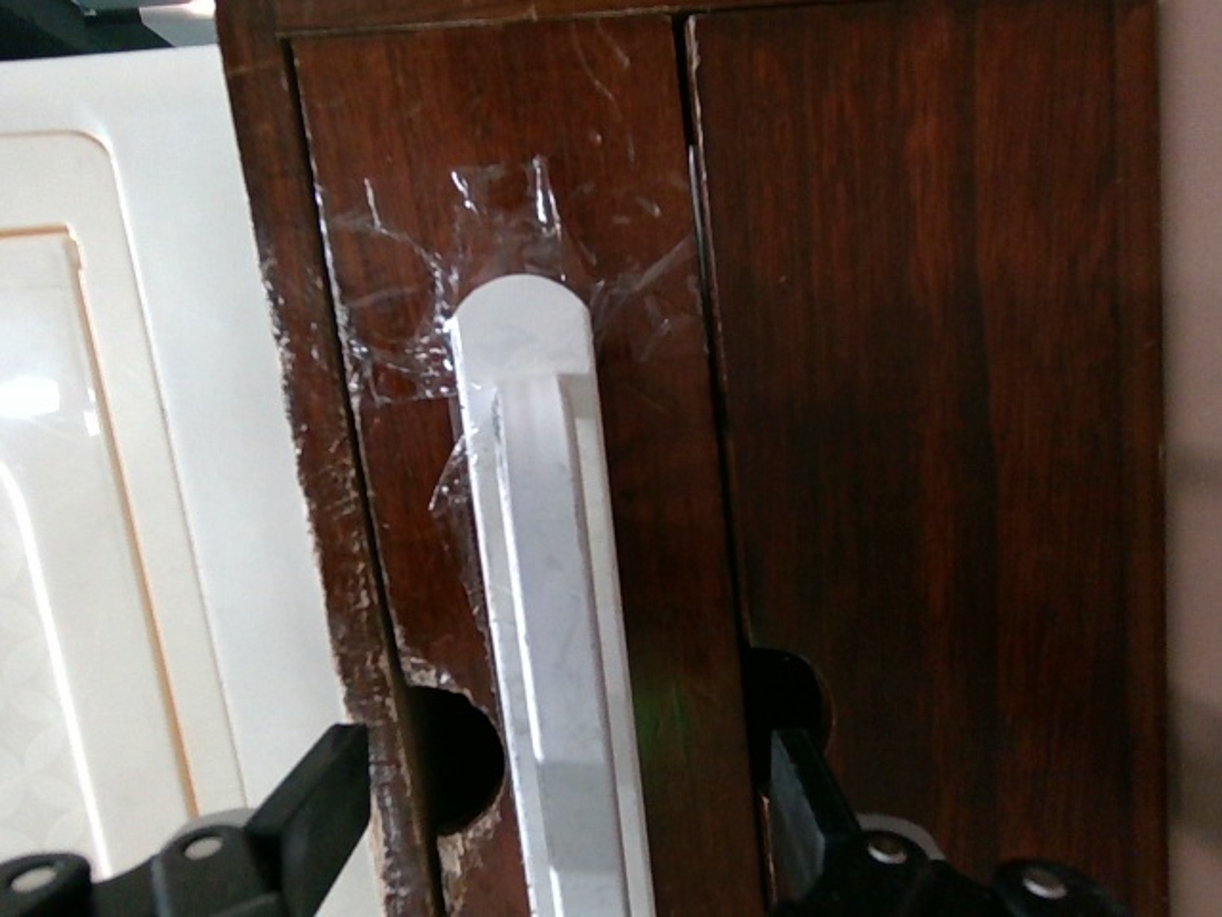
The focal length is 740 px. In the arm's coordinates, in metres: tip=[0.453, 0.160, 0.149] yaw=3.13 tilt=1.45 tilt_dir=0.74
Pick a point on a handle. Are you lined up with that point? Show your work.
Handle: pixel (543, 572)
Spot straight below the gripper: (626, 695)
Gap right in the image ~ -0.010 m
Gap up in the image ~ 0.042 m
Image right, in the arm's axes = (cos(yaw), sin(yaw)) = (cos(3.13), sin(3.13)) = (-1.000, 0.012)
Image up, in the arm's axes = (-sin(yaw), cos(yaw)) = (-0.012, -1.000)
Move = gap right * image right + gap up * image up = -0.010 * (-1.000, 0.012) + 0.042 * (-0.012, -1.000) = (0.009, -0.042) m
Goal = tip + move = (0.453, 0.160) + (0.009, -0.042) = (0.462, 0.118) m
Distance to move = sqrt(0.009**2 + (-0.042)**2) = 0.043 m
Lined up (within 0.02 m)? 0.043 >= 0.02, so no
